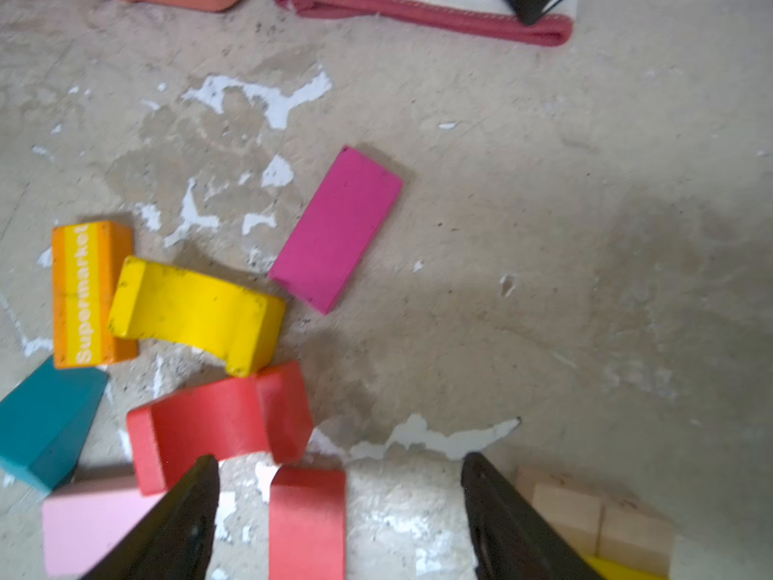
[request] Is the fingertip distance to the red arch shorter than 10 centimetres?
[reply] Yes.
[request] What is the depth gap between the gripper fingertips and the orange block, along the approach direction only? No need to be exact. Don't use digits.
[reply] Six centimetres.
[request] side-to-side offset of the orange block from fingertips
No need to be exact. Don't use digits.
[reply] Left ten centimetres.
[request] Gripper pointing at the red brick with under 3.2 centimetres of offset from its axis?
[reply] No.
